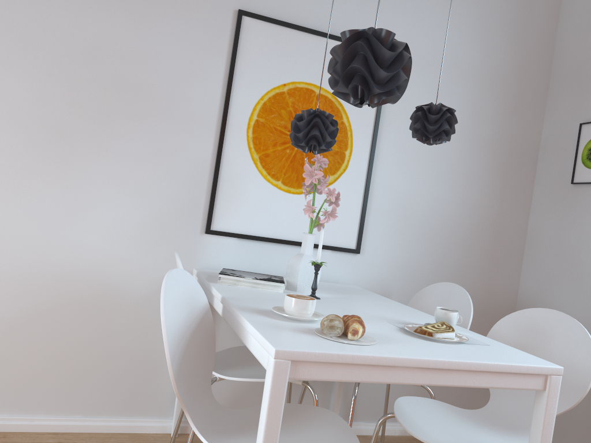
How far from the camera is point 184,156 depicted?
2.34m

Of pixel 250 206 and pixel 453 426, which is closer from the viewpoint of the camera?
pixel 453 426

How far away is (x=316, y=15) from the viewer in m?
2.50

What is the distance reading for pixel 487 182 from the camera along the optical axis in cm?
285

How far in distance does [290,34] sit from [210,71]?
43 centimetres

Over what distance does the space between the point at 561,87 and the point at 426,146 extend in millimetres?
879

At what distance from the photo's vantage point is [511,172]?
2.90 metres

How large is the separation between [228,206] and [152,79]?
0.66 meters

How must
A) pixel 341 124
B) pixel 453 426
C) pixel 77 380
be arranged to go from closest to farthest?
pixel 453 426
pixel 77 380
pixel 341 124

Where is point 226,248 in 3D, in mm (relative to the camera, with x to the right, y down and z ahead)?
(-253, 156, 2416)

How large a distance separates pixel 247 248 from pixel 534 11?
212 cm

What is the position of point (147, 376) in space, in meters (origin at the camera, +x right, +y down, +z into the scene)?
(-0.60, 0.73, 2.33)

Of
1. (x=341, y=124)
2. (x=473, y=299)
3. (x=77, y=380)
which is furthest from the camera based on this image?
(x=473, y=299)

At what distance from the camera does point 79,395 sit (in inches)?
88.4

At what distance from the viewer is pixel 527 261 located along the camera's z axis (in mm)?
2914

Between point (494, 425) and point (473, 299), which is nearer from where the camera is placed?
point (494, 425)

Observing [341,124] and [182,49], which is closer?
[182,49]

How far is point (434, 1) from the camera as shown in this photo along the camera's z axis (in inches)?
106

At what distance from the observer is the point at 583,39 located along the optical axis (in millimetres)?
2764

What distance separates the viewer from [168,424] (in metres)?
2.36

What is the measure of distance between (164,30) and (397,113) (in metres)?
1.22

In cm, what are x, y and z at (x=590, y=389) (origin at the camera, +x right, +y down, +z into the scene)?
(148, 83, 244)

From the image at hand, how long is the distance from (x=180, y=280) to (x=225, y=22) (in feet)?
4.53
